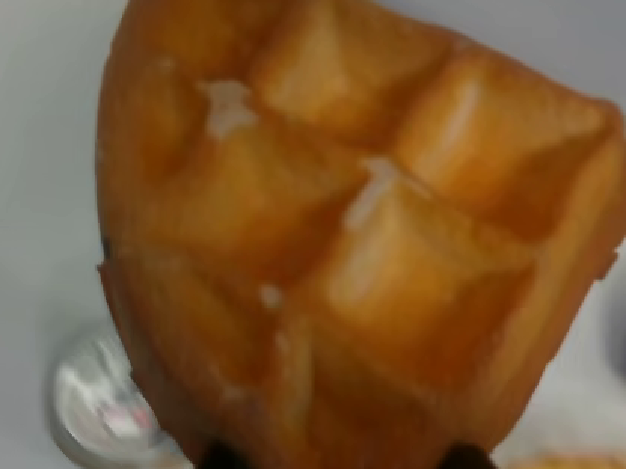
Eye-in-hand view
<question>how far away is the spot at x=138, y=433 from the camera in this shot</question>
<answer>about 41.9 centimetres</answer>
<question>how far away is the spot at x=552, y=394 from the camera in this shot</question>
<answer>about 43.4 centimetres</answer>
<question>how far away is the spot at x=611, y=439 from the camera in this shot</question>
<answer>about 42.5 centimetres</answer>
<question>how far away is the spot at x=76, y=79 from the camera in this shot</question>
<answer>about 48.9 centimetres</answer>
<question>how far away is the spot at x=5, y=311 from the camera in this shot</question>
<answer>about 43.2 centimetres</answer>
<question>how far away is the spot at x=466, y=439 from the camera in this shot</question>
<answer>about 11.0 centimetres</answer>
